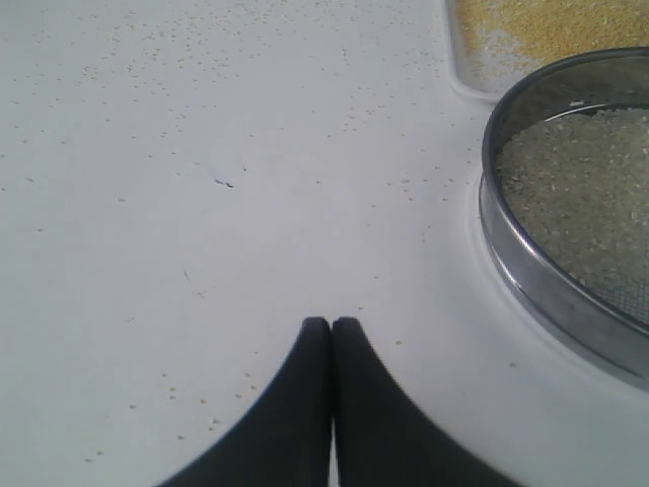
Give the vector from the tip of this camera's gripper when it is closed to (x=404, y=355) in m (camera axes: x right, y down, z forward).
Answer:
(0.036, 0.031, 0.114)

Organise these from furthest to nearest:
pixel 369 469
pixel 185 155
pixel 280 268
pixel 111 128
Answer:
pixel 111 128, pixel 185 155, pixel 280 268, pixel 369 469

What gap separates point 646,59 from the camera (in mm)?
300

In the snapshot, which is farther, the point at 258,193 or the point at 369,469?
the point at 258,193

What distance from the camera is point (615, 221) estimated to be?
10.50 inches

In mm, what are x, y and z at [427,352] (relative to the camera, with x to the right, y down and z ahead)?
(49, 62, 234)

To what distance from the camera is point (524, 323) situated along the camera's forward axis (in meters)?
0.24

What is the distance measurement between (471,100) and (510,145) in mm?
60

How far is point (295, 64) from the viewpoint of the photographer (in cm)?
39.8

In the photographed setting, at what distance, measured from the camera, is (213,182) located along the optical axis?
0.32 m

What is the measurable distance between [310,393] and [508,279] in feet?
0.62

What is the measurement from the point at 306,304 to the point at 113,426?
102mm

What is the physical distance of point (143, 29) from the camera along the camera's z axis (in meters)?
0.45

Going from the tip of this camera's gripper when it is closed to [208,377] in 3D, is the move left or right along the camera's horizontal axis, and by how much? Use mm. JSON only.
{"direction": "left", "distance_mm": 55}

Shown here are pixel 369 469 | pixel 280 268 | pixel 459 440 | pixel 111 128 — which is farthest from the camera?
pixel 111 128

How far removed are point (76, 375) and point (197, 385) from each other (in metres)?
0.06

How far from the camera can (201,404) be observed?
22.5 cm

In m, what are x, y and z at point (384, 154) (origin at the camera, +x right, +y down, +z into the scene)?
(0.040, -0.043, 0.324)

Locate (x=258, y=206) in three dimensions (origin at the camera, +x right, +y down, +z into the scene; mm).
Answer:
(-39, -9, 300)

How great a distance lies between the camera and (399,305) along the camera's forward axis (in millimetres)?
251

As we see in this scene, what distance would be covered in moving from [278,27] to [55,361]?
318mm

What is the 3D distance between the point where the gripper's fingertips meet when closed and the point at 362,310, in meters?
0.13

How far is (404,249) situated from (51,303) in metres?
0.19

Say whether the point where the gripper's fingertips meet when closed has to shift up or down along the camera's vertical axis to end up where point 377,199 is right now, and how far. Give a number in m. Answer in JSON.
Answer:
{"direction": "up", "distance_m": 0.045}

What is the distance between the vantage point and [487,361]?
230mm

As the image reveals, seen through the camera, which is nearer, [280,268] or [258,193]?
[280,268]

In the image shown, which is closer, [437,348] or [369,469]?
[369,469]
